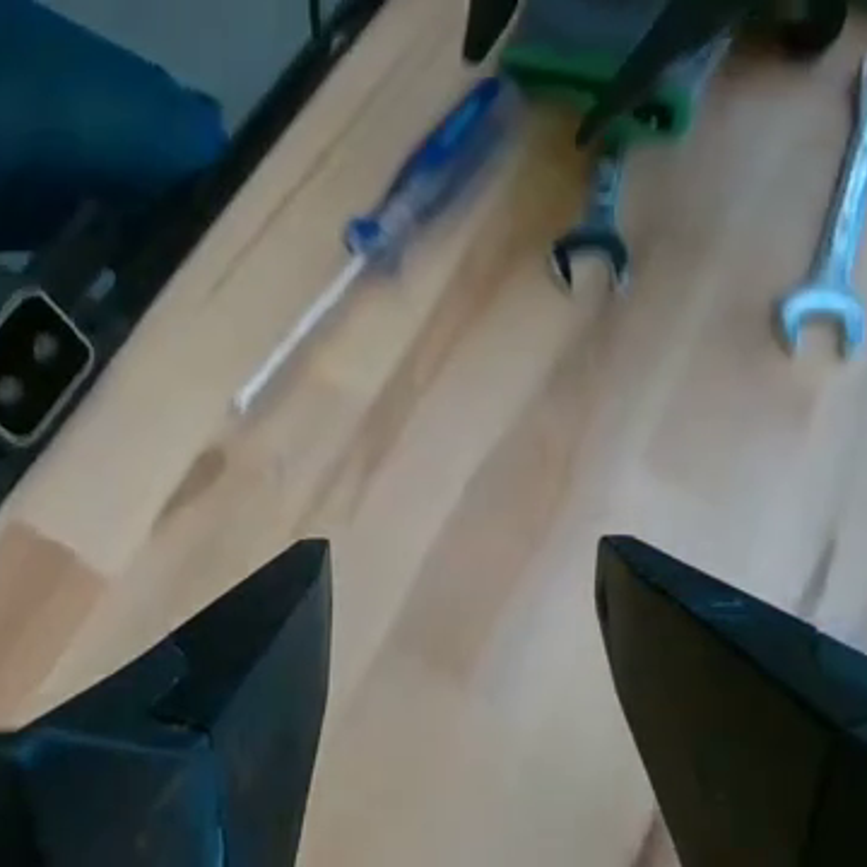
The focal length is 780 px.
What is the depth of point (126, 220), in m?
0.29
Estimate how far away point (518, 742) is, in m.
0.22
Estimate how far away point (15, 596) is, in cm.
25.7
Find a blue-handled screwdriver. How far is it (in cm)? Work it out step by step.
Position in the image: (449, 157)
Edges: (234, 398), (511, 90)
Size in pixels = √((511 − 234)² + (398 − 90)²) = 414 px
Physical size ≈ 16.3 cm
Distance from the camera = focal length × physical size / size in pixels = 780 × 16.3 / 414 = 30.7 cm
